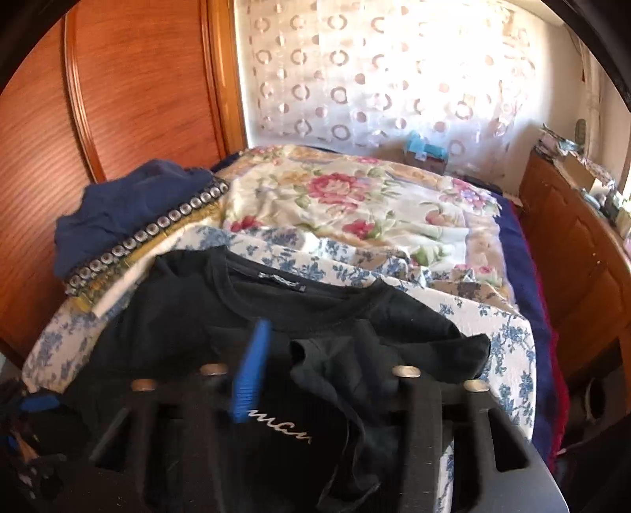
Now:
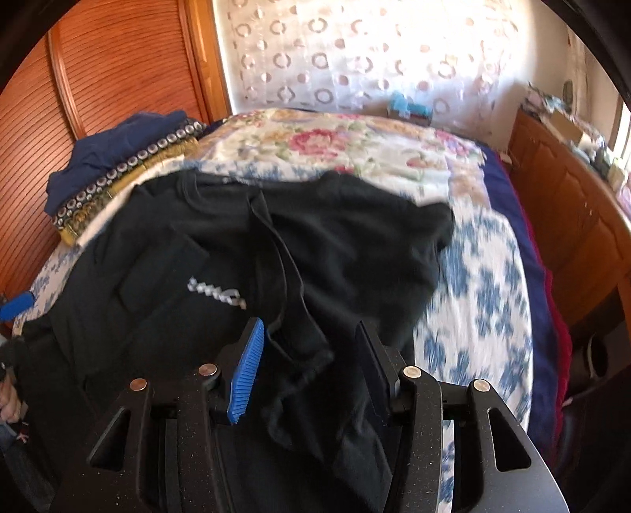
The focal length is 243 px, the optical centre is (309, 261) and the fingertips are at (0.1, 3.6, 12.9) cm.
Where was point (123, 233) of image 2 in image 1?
[150, 325]
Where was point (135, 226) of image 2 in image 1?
[164, 320]
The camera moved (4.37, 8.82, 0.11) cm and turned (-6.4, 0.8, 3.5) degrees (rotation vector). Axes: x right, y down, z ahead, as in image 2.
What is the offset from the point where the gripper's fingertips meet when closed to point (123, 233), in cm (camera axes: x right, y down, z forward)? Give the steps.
Same point in image 1: (150, 325)
Lens distortion: too large to triangulate
Depth by eye ≈ 22.0 cm
Right of the camera ≈ -21.6 cm
Down from the camera ≈ -3.2 cm
Offset = (right, down, depth) − fingertips = (-21.6, -3.2, 22.0) − (0.1, 3.6, 12.9) = (-21.7, -6.8, 9.1) cm
Would the fingertips close on that exact spot? no
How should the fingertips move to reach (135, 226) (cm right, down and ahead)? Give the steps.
Same point in image 1: (164, 320)
Lens distortion: too large to triangulate
Depth by eye ≈ 22.6 cm
Right of the camera ≈ -20.0 cm
Down from the camera ≈ -4.1 cm
Offset = (right, down, depth) − fingertips = (-20.0, -4.1, 22.6) − (0.1, 3.6, 12.9) = (-20.1, -7.7, 9.7) cm
Would the fingertips close on that exact spot? no
